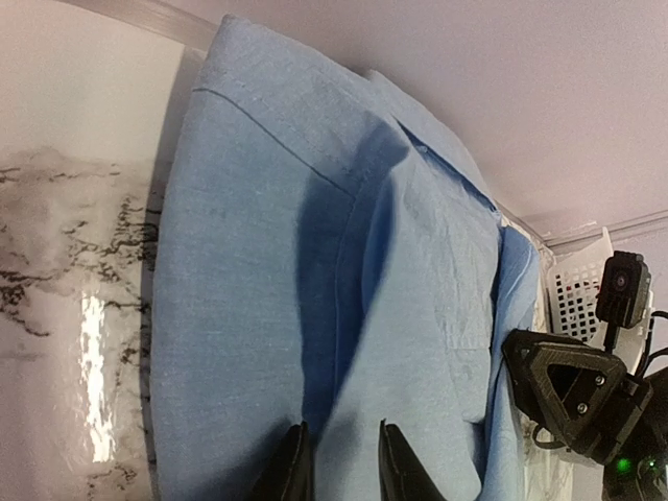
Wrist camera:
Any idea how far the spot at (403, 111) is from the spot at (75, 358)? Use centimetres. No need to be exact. Straight line: 15 cm.
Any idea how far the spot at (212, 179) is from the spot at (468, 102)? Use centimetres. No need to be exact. Straight line: 17 cm.
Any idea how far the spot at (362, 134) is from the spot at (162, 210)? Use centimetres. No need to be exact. Straight line: 7 cm.
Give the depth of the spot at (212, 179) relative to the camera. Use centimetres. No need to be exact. It's 8 cm away.
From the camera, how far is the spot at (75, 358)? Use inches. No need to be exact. 2 in from the camera.
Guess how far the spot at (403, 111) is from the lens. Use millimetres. The spot at (403, 111) sits about 145 mm away.
